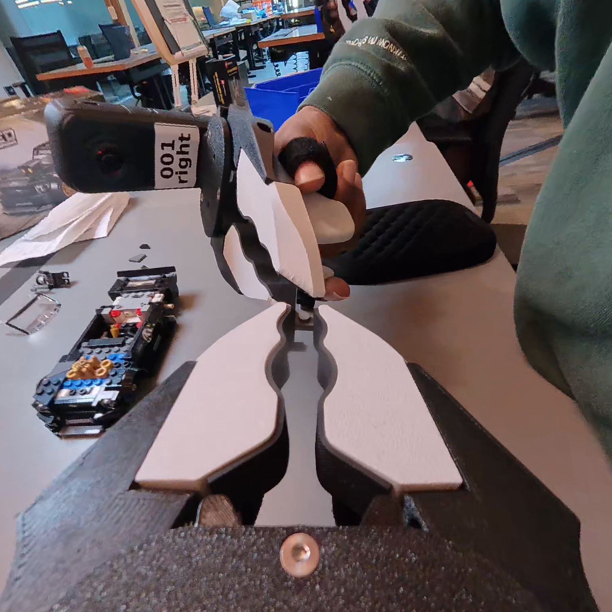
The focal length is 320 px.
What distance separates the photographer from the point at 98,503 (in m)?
0.06

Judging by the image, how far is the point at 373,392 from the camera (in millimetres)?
83

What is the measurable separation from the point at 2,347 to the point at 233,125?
32.8 cm

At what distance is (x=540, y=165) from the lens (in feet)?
7.06

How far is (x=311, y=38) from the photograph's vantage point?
233.8 cm

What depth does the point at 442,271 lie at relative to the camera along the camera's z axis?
32.6cm

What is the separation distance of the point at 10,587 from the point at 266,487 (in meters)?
0.04

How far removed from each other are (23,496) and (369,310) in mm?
288

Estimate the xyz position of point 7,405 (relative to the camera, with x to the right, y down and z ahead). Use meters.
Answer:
(-0.248, 0.084, 0.263)

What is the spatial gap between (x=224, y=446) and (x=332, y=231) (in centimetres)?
12.2

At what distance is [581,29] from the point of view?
19.6 centimetres

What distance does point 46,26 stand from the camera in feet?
15.71

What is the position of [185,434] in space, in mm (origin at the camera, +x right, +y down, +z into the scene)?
(-27, 29, 70)

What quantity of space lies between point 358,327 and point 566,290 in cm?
16.3

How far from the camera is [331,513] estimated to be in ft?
0.57

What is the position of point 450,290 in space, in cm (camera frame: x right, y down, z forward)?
(13.6, -1.3, 30.6)

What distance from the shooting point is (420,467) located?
0.06m

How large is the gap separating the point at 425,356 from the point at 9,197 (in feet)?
2.08
